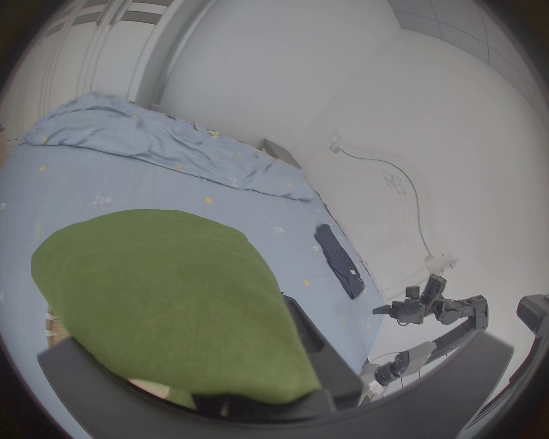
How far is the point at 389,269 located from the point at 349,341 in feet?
2.25

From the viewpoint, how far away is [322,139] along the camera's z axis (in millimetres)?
1399

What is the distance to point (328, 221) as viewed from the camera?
106.5 cm

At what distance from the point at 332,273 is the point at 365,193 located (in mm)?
742

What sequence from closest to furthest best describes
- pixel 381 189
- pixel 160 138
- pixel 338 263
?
pixel 160 138 < pixel 338 263 < pixel 381 189

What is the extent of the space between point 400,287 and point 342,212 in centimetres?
73.6

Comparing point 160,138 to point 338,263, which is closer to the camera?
point 160,138

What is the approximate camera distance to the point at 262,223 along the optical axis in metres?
0.59

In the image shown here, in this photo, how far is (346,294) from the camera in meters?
0.62

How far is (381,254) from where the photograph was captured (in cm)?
92.0

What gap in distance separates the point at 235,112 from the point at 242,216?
126.9 centimetres

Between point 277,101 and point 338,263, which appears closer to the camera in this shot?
point 338,263

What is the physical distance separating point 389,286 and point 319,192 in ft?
3.24

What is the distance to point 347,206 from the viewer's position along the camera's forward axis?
115.3 cm

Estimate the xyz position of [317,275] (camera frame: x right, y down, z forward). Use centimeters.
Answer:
(18.1, 23.6, 58.9)

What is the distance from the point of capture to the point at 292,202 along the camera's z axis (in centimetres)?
89.8

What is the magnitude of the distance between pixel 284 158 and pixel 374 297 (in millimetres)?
1406

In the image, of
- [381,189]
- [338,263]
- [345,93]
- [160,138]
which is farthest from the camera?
[345,93]

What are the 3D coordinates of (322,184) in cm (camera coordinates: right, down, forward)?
(45.8, -33.0, 134.3)

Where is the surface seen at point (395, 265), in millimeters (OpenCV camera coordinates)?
(849, 318, 836)

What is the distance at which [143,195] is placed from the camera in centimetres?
33.2

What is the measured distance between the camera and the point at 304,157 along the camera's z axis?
157.4cm

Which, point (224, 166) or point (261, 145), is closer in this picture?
point (224, 166)
